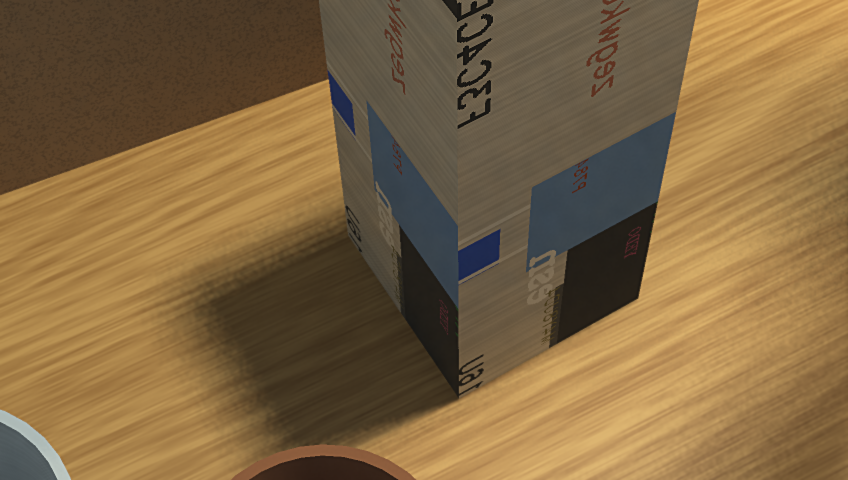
I need to know which is nearer the camera, the spot at <240, 59> or the spot at <547, 245>. Reply in plain English.
Between the spot at <240, 59> and the spot at <547, 245>, the one that comes first in depth is the spot at <547, 245>.

I need to know which is nearer the camera, the spot at <557, 51> or the spot at <352, 87>. Reply in plain English.
Between the spot at <557, 51> and the spot at <352, 87>, the one that comes first in depth is the spot at <557, 51>.

I need to know which is nearer the camera, the spot at <441, 156> or the spot at <475, 322>. Reply in plain English.
Between the spot at <441, 156> and the spot at <475, 322>, the one that comes first in depth is the spot at <441, 156>.

please estimate depth for the spot at <317, 25>
Reply in plain English.
Looking through the camera, the spot at <317, 25> is about 52.2 centimetres away.

Not the pixel distance, the real one: how far is the spot at <547, 245> from the spot at <557, 51>? Reply in plain English.
From the spot at <547, 245> to the spot at <557, 51> it is 9.0 centimetres.

